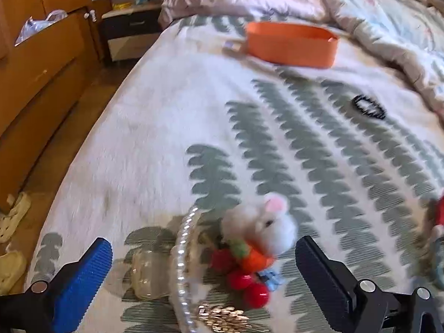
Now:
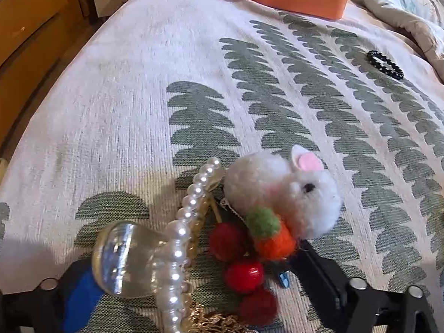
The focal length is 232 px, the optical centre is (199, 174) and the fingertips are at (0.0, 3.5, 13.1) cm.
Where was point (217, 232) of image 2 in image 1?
[215, 253]
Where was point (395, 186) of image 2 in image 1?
[366, 215]
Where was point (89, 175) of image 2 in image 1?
[133, 215]
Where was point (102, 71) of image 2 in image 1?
[133, 133]
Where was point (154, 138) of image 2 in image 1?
[180, 189]
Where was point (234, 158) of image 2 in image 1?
[236, 203]
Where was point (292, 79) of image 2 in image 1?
[284, 135]
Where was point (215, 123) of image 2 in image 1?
[223, 178]
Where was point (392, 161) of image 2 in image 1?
[365, 195]
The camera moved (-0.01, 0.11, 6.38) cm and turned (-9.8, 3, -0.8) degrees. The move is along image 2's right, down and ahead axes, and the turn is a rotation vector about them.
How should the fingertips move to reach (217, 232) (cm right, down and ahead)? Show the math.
In image 1: (215, 253)
Lens distortion: too large to triangulate
Depth: about 10.5 cm
Right of the camera = (x - centre x) * depth / focal length = (217 - 199) * 10.5 / 232 = 0.8 cm
Down from the camera = (y - centre y) * depth / focal length = (232 - 174) * 10.5 / 232 = 2.6 cm
From the fingertips = (right, down, depth) - fingertips = (0.8, 2.6, 10.5) - (0.0, 3.5, 13.1) = (0.8, -0.9, -2.6) cm
Between the fingers? maybe
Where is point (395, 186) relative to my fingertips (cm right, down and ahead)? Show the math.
In image 1: (366, 215)
Lens distortion: too large to triangulate
Depth: about 13.6 cm
Right of the camera: about 15.7 cm
Down from the camera: about 1.0 cm
From the fingertips = (right, down, depth) - fingertips = (15.7, 1.0, 13.6) - (0.0, 3.5, 13.1) = (15.7, -2.5, 0.5) cm
Between the fingers? no
